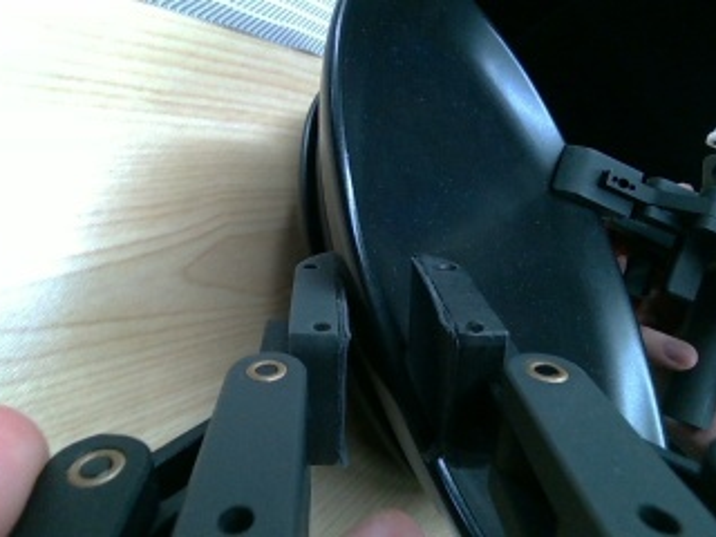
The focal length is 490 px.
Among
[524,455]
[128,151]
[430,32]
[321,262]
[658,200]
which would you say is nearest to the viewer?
[524,455]

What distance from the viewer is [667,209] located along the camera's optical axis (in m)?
0.234

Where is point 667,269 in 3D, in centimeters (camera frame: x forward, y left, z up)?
(24.6, -15.2, -0.1)

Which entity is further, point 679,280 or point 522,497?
point 679,280

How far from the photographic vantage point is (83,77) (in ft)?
0.456

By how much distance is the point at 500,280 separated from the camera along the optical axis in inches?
8.03

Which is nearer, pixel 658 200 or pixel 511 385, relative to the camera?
pixel 511 385

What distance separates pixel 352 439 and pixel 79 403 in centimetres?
9.5

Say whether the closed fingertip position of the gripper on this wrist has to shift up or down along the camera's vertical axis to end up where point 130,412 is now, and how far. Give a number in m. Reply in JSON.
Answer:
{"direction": "down", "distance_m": 0.028}

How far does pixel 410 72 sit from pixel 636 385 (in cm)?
17.1

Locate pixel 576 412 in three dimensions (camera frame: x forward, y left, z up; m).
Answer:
(0.063, -0.028, -0.018)

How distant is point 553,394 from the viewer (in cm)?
6.7

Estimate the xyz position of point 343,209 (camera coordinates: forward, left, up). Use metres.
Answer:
(0.103, 0.003, 0.013)

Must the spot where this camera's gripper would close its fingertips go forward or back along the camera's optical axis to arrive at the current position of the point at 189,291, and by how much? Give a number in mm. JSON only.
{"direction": "forward", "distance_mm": 29}

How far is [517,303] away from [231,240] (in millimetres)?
121

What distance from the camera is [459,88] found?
0.710ft

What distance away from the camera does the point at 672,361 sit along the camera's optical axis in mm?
248

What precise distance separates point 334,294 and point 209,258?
7.6cm

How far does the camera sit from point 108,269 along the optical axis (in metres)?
0.126

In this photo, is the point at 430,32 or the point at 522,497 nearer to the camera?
the point at 522,497

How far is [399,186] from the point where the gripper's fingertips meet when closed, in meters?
0.074

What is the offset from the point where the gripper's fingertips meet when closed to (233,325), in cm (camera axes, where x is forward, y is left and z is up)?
(3.7, 4.3, -1.0)

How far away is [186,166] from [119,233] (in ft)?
0.122

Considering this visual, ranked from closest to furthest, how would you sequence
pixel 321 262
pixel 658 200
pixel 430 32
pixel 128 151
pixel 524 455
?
pixel 524 455 → pixel 321 262 → pixel 128 151 → pixel 430 32 → pixel 658 200

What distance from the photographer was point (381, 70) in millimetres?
183

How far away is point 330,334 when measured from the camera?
7.7 cm

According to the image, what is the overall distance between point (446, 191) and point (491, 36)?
9.2 centimetres
